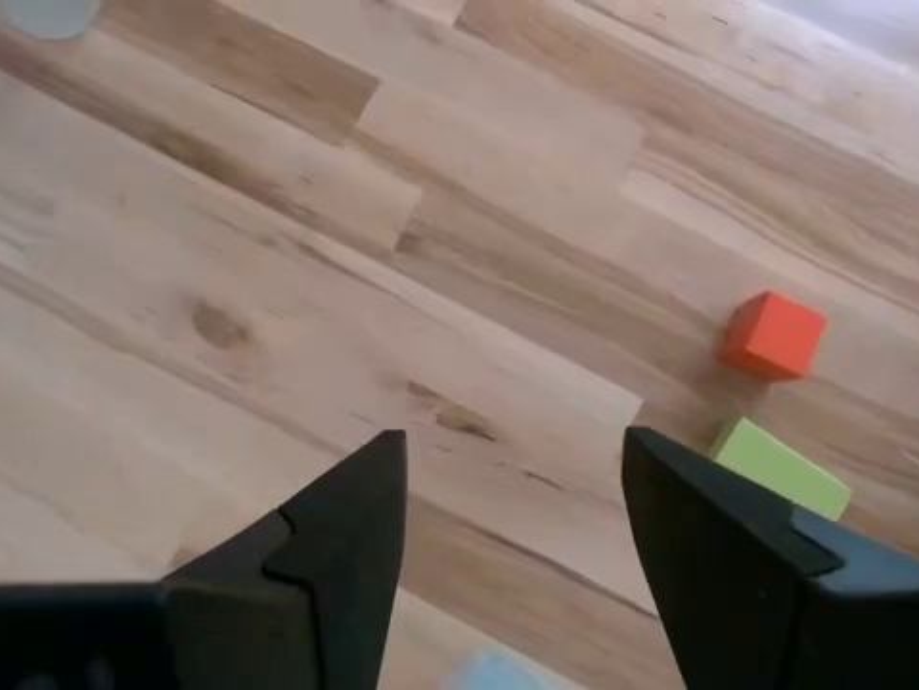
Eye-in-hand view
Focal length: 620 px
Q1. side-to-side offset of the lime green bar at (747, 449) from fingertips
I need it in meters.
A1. Right by 0.118m

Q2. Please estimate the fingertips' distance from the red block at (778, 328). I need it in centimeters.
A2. 21.3cm

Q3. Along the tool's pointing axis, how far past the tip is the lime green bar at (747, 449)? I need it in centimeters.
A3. 15.4cm

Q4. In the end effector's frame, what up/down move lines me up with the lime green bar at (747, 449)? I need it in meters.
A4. Down by 0.088m

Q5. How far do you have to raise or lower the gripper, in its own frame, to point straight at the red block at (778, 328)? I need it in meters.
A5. Down by 0.034m

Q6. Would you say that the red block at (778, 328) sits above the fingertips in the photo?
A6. Yes

